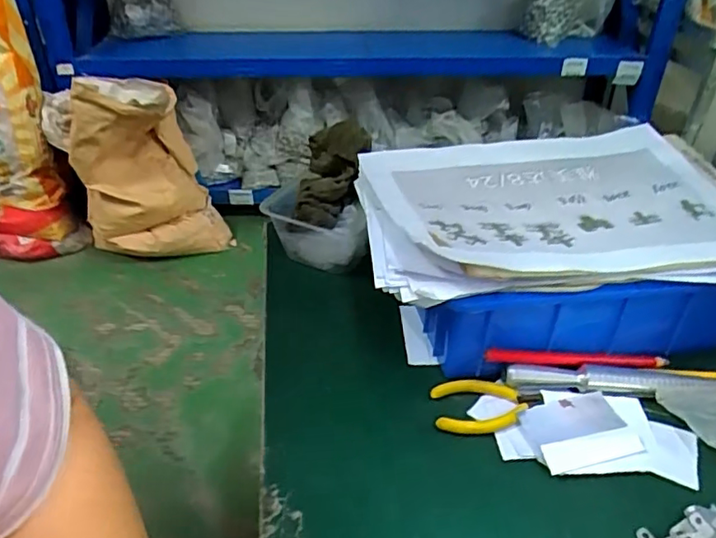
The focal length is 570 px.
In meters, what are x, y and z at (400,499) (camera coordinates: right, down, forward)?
(0.027, 0.148, 0.369)

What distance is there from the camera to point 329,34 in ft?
7.25

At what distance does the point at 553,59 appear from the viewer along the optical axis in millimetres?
1896

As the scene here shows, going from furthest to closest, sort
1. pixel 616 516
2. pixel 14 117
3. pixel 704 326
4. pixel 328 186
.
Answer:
pixel 14 117
pixel 328 186
pixel 704 326
pixel 616 516

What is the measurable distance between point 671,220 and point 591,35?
1670 mm

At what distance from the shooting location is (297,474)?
14.85 inches

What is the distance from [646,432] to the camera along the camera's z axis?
1.320ft

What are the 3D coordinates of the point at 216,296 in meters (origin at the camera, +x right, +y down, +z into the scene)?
(-0.434, 0.084, 1.757)

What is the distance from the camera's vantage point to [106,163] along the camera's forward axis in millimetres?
1797

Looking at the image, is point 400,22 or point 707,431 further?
point 400,22

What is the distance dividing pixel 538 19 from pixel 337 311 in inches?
62.96

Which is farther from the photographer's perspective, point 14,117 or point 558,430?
point 14,117

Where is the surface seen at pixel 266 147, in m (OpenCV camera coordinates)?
(-0.350, -0.465, 2.194)

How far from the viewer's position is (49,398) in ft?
0.84

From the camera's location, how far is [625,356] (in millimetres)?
464

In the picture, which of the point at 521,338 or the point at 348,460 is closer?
the point at 348,460

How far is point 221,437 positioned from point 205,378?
0.20 m

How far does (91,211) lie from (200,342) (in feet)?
2.25

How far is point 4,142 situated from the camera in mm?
1853

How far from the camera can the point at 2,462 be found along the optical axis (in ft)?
0.70

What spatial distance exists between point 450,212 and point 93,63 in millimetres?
2299

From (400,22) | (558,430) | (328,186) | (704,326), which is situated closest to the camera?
(558,430)

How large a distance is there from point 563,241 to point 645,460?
0.16 meters
